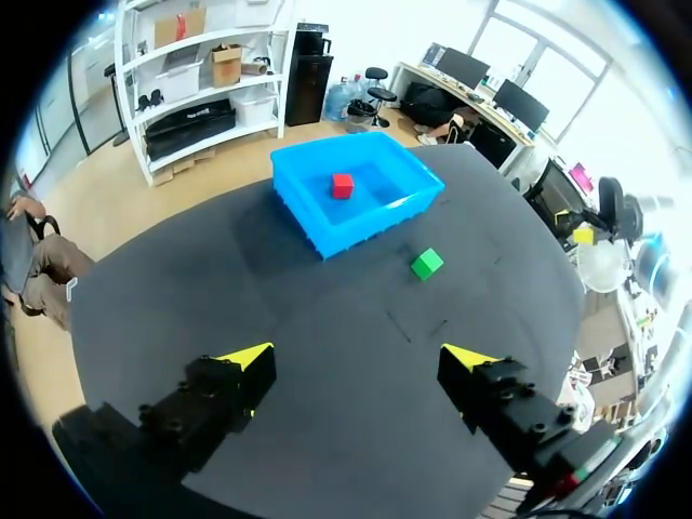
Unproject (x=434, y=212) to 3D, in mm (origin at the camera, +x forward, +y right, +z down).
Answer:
(407, 147, -99)

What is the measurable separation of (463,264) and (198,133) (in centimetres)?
171.3

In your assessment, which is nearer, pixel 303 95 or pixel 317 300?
pixel 317 300

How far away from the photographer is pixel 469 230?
41.1 cm

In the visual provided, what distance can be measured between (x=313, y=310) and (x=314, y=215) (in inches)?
4.31

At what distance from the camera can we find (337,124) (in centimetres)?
183.7

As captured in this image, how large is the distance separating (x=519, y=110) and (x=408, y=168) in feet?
8.260

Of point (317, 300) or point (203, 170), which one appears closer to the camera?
point (317, 300)

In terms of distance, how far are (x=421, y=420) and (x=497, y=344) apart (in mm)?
177

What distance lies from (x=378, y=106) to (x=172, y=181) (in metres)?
1.987

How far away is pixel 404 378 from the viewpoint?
0.801 feet

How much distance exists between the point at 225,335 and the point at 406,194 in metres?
0.370

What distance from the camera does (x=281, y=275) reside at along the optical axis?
0.894 ft

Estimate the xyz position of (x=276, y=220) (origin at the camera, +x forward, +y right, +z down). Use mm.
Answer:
(312, -116, -64)

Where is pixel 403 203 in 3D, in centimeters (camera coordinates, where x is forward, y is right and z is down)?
(28.7, 6.2, -8.0)

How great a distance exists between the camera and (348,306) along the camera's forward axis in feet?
0.900

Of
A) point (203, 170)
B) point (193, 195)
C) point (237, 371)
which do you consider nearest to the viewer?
point (237, 371)

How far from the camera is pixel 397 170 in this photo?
39.3 centimetres

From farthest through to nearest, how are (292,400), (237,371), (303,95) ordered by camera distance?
(303,95) > (292,400) > (237,371)

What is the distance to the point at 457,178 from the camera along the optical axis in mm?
502

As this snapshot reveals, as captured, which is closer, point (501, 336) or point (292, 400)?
point (292, 400)

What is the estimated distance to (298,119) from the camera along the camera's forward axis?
164.2 centimetres

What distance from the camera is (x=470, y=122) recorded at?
180.5 cm
